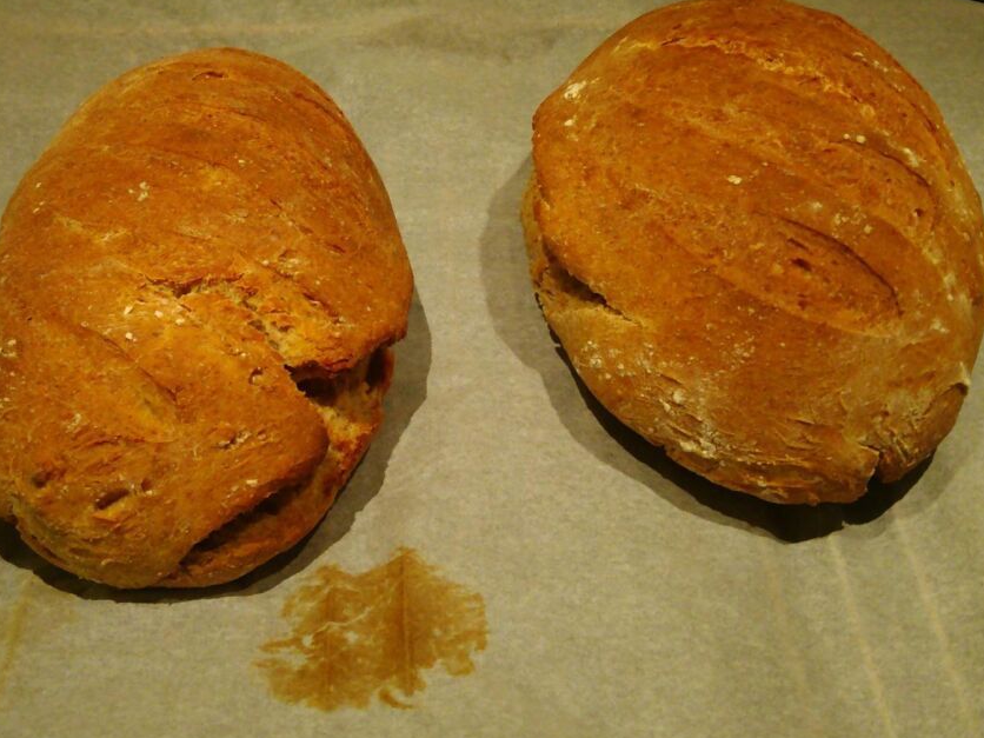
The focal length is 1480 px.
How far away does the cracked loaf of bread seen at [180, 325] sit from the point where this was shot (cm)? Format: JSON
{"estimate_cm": 37.2}
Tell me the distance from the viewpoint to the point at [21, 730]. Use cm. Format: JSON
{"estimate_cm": 36.5}
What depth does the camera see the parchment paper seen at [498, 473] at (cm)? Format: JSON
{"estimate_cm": 42.0}
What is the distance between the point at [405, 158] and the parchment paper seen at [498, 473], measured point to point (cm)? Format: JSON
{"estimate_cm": 13.0}
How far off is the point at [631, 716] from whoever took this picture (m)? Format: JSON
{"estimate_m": 0.368}
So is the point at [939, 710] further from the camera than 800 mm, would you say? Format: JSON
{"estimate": false}
